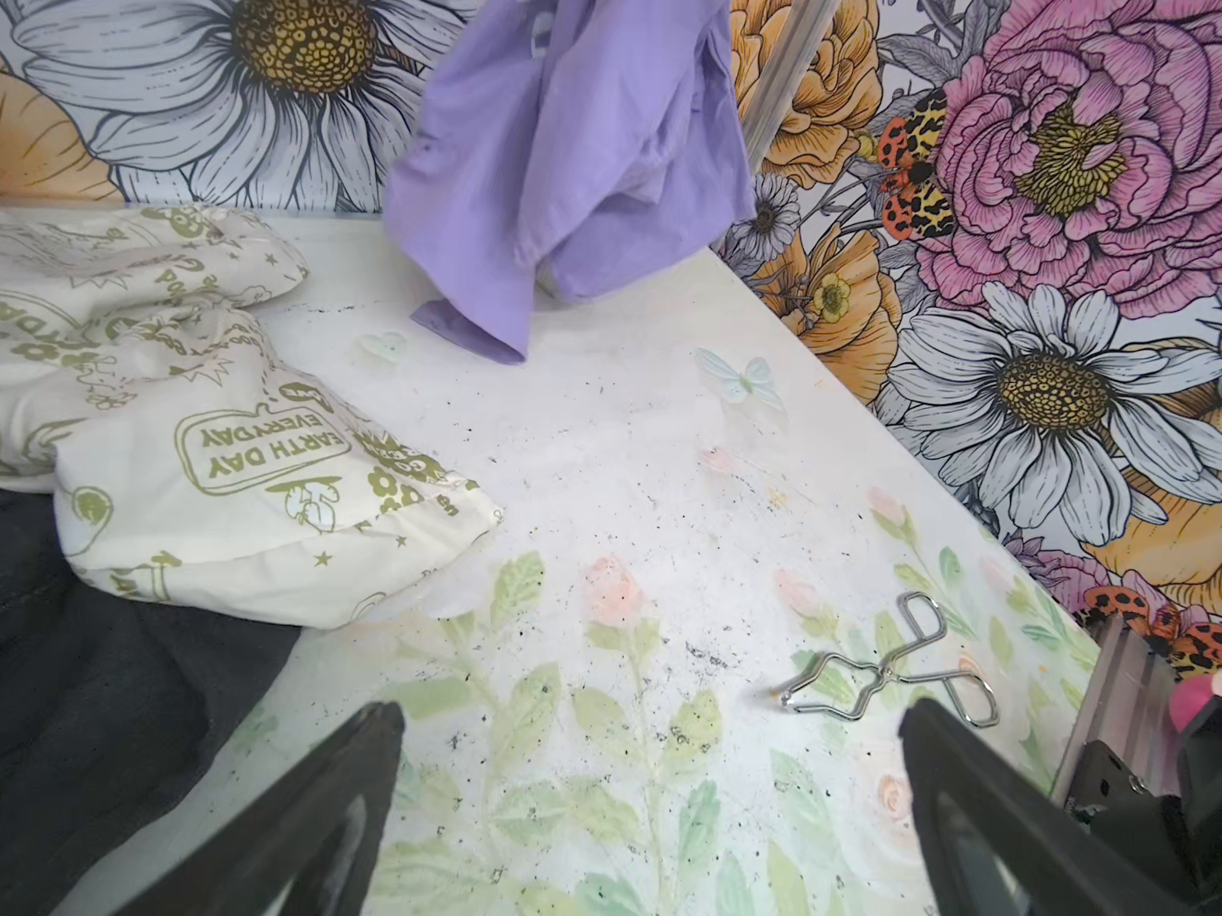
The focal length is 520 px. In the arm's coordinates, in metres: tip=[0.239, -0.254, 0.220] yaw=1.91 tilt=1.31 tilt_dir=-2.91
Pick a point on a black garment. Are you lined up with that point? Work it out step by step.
Black garment: pixel (96, 694)
Going straight down, the gripper lands at: (470, 915)
Offset right in the picture ≈ -0.160 m
Offset up in the picture ≈ 0.052 m
Picture right, in the arm's axes = (cos(yaw), sin(yaw)) = (cos(1.91), sin(1.91)) = (-0.333, 0.943)
Picture up, in the arm's axes = (-sin(yaw), cos(yaw)) = (-0.943, -0.333)
Move = offset right × picture right + offset up × picture up = -0.160 × (-0.333, 0.943) + 0.052 × (-0.943, -0.333) = (0.004, -0.168) m
Goal = tip + move = (0.239, -0.254) + (0.004, -0.168) = (0.243, -0.422) m
Distance to move = √(0.004² + (-0.168)²) = 0.168 m
Lined up (within 0.02 m)? 0.168 ≥ 0.02, so no
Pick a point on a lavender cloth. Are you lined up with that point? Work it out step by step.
Lavender cloth: pixel (576, 158)
Going straight down, the gripper lands at: (470, 915)
Offset right in the picture ≈ -0.042 m (as if seen from straight overhead; perspective puts the point's pixel right of the landing spot)
Offset up in the picture ≈ 0.334 m
Picture right, in the arm's axes = (cos(yaw), sin(yaw)) = (cos(1.91), sin(1.91)) = (-0.333, 0.943)
Picture up, in the arm's axes = (-sin(yaw), cos(yaw)) = (-0.943, -0.333)
Move = offset right × picture right + offset up × picture up = -0.042 × (-0.333, 0.943) + 0.334 × (-0.943, -0.333) = (-0.301, -0.151) m
Goal = tip + move = (0.239, -0.254) + (-0.301, -0.151) = (-0.062, -0.405) m
Distance to move = √((-0.301)² + (-0.151)²) = 0.337 m
Lined up (within 0.02 m)? 0.337 ≥ 0.02, so no
